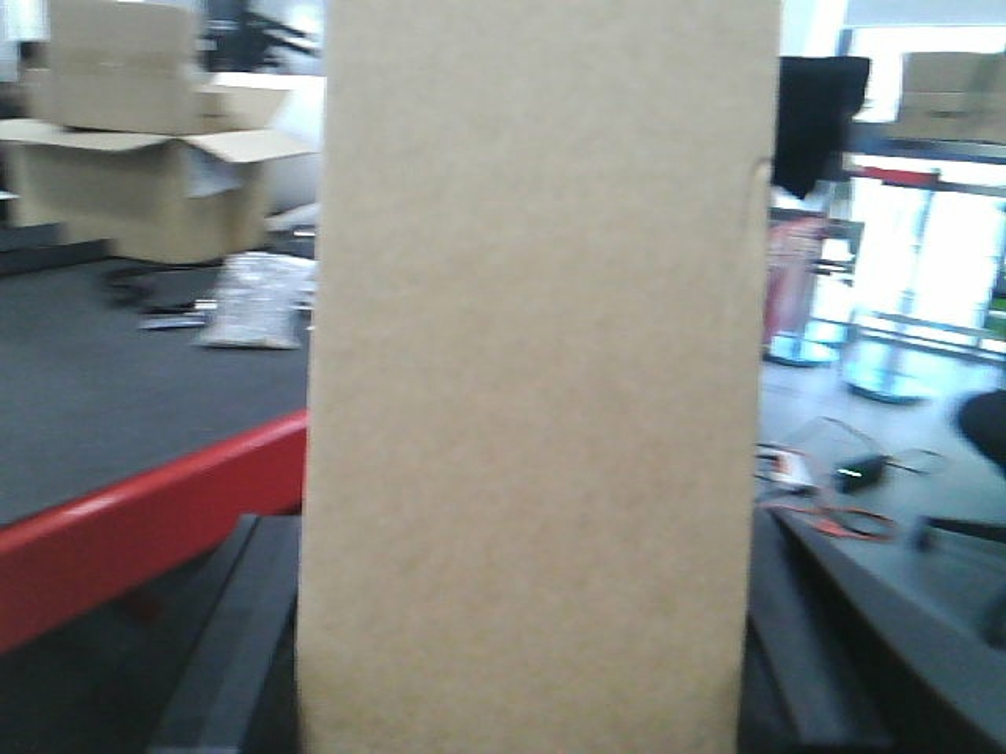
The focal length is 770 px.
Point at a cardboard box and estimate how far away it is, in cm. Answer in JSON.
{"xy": [533, 360], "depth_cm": 8.1}
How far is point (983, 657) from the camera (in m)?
0.07
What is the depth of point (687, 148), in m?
0.08
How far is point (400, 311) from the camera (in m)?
0.08
